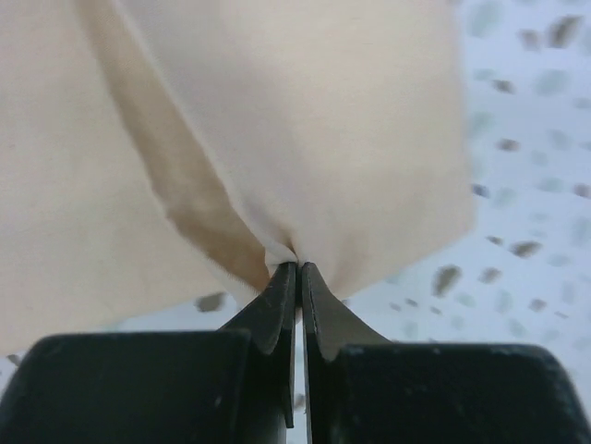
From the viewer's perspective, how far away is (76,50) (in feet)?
0.558

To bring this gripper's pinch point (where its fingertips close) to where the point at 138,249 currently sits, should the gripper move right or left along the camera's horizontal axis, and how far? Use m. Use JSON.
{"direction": "left", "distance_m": 0.090}

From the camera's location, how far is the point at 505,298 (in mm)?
248

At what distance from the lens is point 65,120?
17.9 cm

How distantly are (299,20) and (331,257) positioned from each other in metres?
0.129

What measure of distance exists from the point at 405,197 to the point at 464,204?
4.0 cm

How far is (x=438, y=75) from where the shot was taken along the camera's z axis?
19.9cm

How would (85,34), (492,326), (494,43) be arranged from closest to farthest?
(85,34)
(494,43)
(492,326)

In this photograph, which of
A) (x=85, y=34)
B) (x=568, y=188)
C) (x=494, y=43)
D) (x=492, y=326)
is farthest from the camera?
(x=492, y=326)

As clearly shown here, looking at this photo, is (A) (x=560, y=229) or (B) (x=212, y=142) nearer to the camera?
(B) (x=212, y=142)

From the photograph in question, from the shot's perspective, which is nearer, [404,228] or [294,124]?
[294,124]

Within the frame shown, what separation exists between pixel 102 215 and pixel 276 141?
10.1 centimetres

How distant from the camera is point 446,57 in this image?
7.76 inches

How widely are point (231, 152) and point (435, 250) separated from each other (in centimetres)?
14.0

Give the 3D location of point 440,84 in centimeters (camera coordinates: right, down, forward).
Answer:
(7.7, -8.0, 20.1)

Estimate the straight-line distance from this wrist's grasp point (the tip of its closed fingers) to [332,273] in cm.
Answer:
7.6

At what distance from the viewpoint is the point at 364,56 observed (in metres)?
0.192

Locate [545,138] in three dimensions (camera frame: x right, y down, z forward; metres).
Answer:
(0.147, -0.054, 0.218)

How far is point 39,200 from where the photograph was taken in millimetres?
186

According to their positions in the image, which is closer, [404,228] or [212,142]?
[212,142]

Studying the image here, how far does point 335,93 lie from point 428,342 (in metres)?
0.182

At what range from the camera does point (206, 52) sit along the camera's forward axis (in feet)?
0.587

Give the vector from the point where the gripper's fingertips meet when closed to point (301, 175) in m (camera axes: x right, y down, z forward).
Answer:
(0.001, -0.047, 0.055)

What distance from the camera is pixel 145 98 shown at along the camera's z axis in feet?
0.586

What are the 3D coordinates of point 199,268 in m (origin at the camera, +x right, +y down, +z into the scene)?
(-0.059, 0.023, 0.207)

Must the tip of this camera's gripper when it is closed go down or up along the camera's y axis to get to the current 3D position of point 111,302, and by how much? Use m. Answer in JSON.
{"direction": "down", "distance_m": 0.025}

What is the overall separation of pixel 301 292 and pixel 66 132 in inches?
5.84
